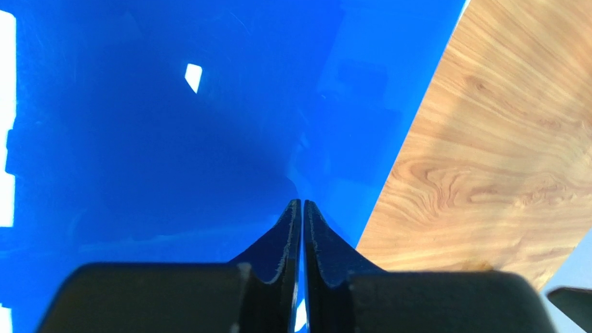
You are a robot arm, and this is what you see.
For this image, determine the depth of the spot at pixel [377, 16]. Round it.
14 cm
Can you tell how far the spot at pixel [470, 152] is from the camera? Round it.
24 cm
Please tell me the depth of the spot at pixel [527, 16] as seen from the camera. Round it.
20 cm
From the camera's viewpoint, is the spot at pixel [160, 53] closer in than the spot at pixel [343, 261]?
no
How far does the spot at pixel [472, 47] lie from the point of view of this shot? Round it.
18 cm
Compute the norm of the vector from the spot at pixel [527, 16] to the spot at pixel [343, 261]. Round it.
22 cm
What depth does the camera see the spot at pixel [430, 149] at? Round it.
21 cm
